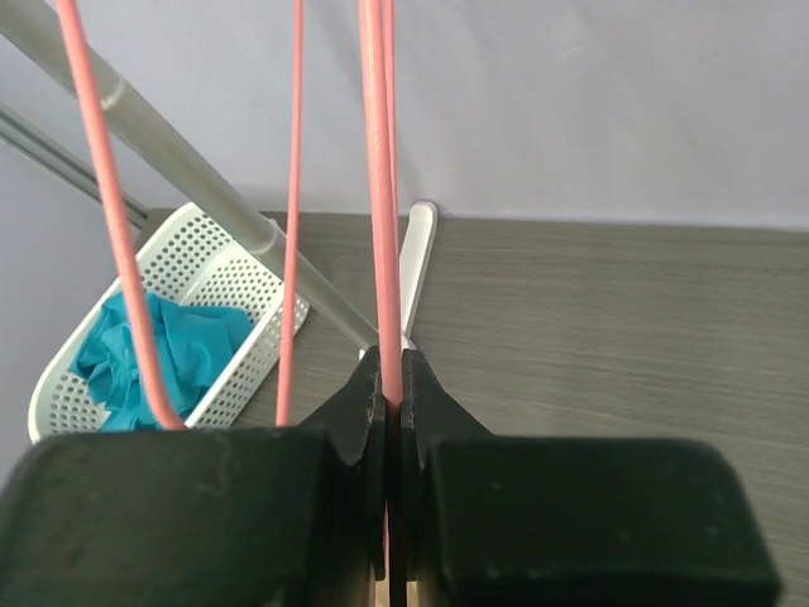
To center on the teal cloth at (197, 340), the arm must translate left.
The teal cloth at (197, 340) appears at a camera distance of 51.7 cm.
